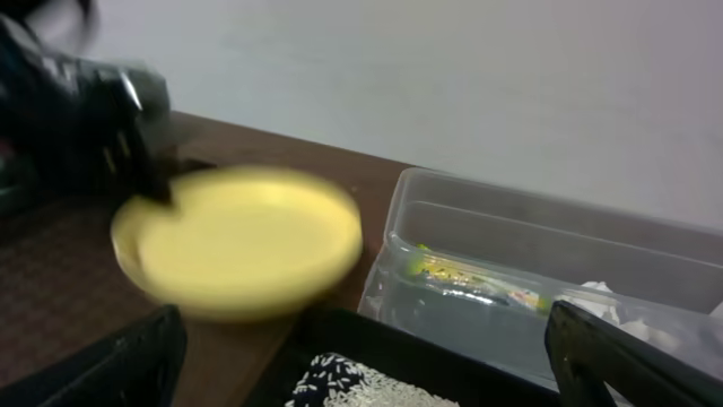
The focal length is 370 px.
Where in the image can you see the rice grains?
(351, 392)

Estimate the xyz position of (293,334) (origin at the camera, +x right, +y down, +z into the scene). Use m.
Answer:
(-0.050, 0.101, 0.280)

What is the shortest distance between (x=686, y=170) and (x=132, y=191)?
68.4 centimetres

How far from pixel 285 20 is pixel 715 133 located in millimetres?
629

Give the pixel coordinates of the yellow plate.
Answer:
(236, 244)

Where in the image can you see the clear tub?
(542, 226)

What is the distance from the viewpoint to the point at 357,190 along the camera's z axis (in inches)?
20.57

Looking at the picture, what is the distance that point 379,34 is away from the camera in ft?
1.796

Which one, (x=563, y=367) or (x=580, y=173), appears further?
(x=580, y=173)

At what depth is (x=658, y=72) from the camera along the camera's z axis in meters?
0.471

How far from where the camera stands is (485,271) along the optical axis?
1.129 ft

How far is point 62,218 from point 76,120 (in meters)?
0.186

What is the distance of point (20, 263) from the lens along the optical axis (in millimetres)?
320

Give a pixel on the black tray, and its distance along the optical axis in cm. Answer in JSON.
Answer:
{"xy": [328, 323], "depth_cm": 28.7}

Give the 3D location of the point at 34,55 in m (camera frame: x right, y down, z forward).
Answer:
(-0.230, -0.104, 0.259)

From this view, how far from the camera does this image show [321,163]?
0.587 m

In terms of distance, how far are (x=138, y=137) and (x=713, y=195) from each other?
72.1 cm

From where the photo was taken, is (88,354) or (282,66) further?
(282,66)

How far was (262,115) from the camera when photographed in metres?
0.664

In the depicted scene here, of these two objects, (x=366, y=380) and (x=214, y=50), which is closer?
(x=366, y=380)

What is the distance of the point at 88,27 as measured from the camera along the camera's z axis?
2.229 feet
